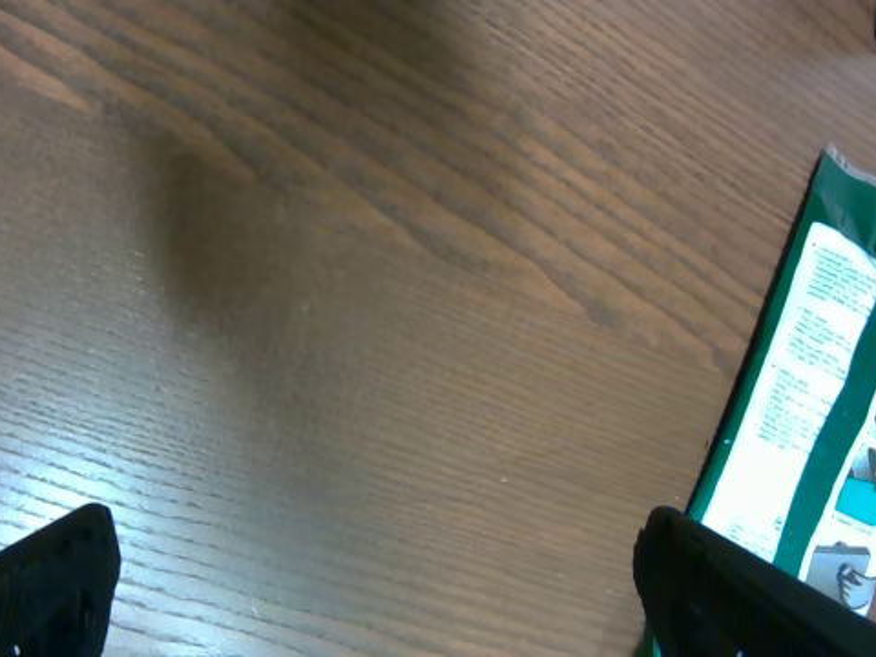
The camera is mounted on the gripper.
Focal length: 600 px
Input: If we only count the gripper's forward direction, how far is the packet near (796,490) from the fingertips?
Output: around 17.4cm
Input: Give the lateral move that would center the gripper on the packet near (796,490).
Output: right: 22.6cm
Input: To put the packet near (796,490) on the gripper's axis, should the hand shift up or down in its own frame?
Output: down
